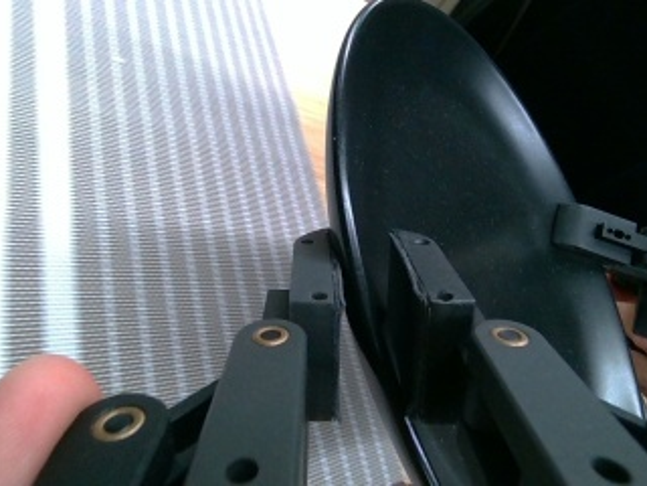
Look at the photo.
The surface at x=520, y=250 is how far from the camera? Answer in a sentence. From where the picture was taken, the surface at x=520, y=250 is about 215 mm away.
The underside at x=364, y=325 is how far from the camera? Answer in a sentence. The camera is separated from the underside at x=364, y=325 by 94 mm.
i need the depth for the surface at x=138, y=112
Answer in a sentence. The distance from the camera to the surface at x=138, y=112 is 228 mm.
Out of the surface at x=480, y=339 and the surface at x=346, y=235, which is closer in? Answer in a sentence. Out of the surface at x=480, y=339 and the surface at x=346, y=235, closest to the camera is the surface at x=480, y=339.
The surface at x=282, y=136 or the surface at x=470, y=156, which one's closer? Answer in a sentence. Looking at the surface at x=470, y=156 and the surface at x=282, y=136, the camera sits closer to the surface at x=470, y=156.
Distance of the surface at x=17, y=209 from camera < 400 mm? Write 1 for yes and 0 for no. 1
